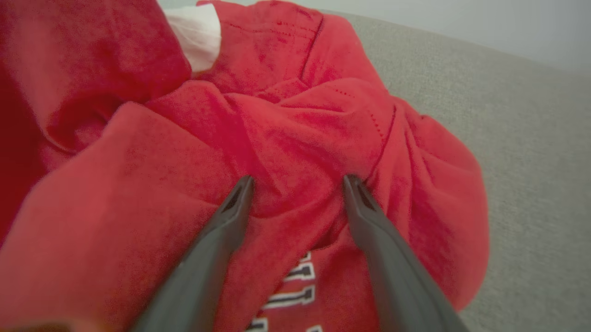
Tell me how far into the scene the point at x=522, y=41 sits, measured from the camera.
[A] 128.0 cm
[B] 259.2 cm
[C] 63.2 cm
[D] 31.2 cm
D
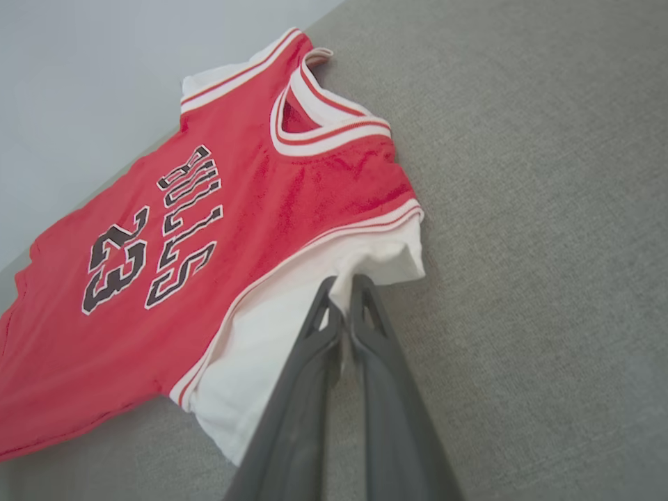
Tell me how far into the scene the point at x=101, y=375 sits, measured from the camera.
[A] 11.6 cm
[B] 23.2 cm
B
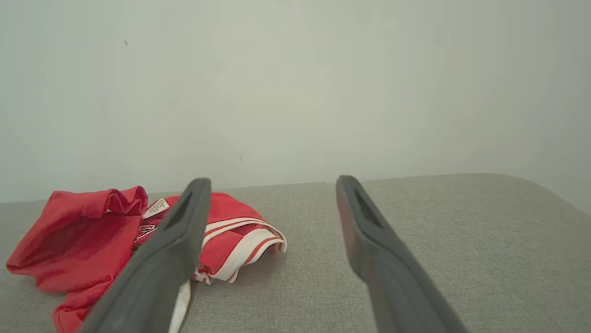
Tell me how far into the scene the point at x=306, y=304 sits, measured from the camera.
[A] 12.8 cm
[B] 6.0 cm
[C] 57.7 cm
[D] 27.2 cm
D
